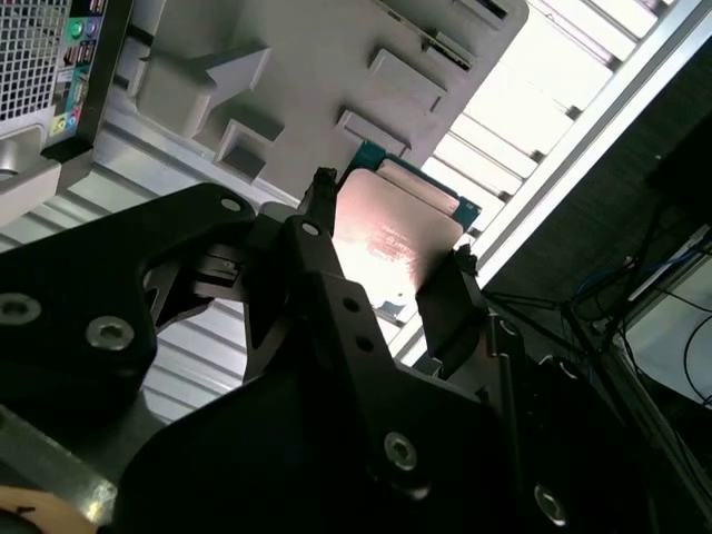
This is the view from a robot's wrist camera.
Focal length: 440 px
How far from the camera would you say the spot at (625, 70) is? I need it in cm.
31.3 centimetres
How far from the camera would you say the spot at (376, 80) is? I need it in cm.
32.0 centimetres
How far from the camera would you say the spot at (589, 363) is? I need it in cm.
109.2 centimetres
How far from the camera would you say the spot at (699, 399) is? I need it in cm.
140.4 centimetres
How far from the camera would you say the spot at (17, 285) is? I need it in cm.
6.4 centimetres
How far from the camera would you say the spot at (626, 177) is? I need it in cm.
118.9 centimetres
